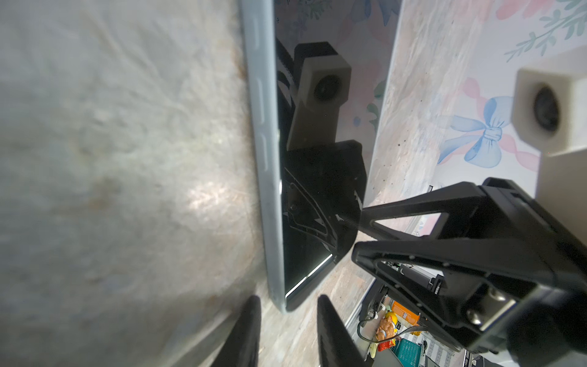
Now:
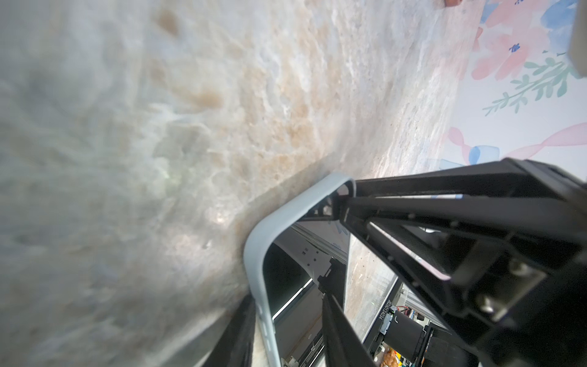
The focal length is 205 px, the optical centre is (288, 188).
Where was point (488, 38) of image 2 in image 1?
out of view
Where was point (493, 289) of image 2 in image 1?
moved
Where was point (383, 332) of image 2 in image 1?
[388, 285]
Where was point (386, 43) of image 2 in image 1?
out of view
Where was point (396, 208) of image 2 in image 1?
moved
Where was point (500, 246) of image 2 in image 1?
moved
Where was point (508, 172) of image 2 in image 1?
moved
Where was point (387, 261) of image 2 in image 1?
moved
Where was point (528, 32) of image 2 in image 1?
out of view
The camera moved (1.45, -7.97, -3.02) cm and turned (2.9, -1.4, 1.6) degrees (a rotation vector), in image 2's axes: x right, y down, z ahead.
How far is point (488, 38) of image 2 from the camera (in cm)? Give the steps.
Same point in image 1: out of view, so can't triangulate
Depth ≈ 39.4 cm
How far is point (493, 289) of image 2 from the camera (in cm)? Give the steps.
Same point in image 1: it moved, so can't triangulate
Depth ≈ 8.4 cm
